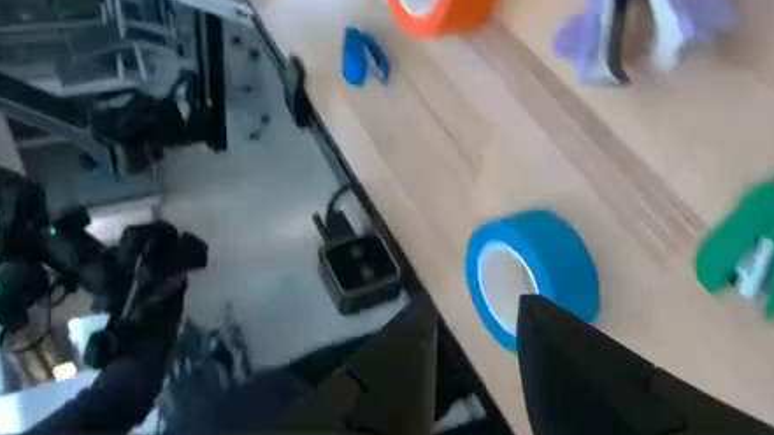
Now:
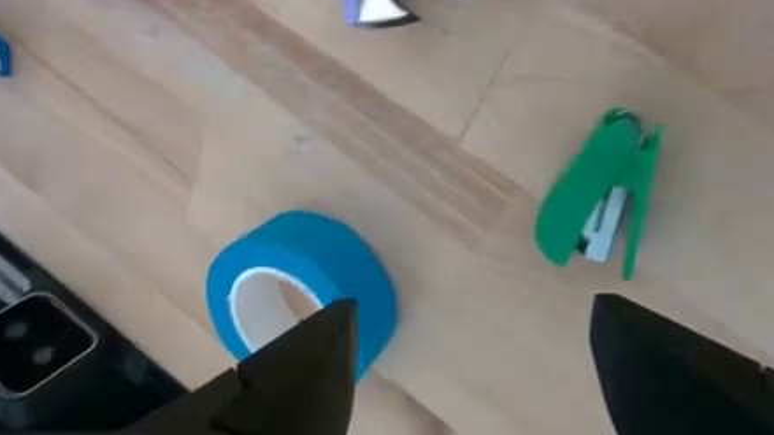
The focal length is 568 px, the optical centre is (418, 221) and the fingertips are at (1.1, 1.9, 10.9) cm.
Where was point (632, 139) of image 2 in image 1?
out of view
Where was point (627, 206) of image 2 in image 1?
out of view
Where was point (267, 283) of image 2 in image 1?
[507, 258]
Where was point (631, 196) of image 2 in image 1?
out of view
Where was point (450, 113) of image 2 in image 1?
[659, 154]
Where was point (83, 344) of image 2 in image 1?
[391, 272]
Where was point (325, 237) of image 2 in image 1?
[552, 233]
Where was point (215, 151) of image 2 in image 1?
[494, 154]
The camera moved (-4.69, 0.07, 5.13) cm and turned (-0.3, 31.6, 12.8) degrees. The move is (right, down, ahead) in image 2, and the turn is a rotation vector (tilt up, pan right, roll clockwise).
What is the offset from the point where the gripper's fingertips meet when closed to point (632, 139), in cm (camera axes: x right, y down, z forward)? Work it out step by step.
Same point in image 1: out of view, so can't triangulate
Depth ~ 12.7 cm
Right of the camera = (x - centre x) * depth / focal length = (632 - 418) * 12.7 / 568 = 4.8 cm
Down from the camera = (y - centre y) * depth / focal length = (139 - 221) * 12.7 / 568 = -1.8 cm
From the fingertips = (right, down, depth) - fingertips = (4.8, -1.8, 12.7) - (1.1, 1.9, 10.9) = (3.7, -3.7, 1.8) cm
Between the fingers? no
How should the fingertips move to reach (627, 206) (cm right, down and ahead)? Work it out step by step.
Same point in image 1: out of view, so can't triangulate
Depth ~ 13.6 cm
Right of the camera = (x - centre x) * depth / focal length = (627 - 418) * 13.6 / 568 = 5.0 cm
Down from the camera = (y - centre y) * depth / focal length = (206 - 221) * 13.6 / 568 = -0.4 cm
From the fingertips = (right, down, depth) - fingertips = (5.0, -0.4, 13.6) - (1.1, 1.9, 10.9) = (3.9, -2.3, 2.7) cm
Between the fingers? no
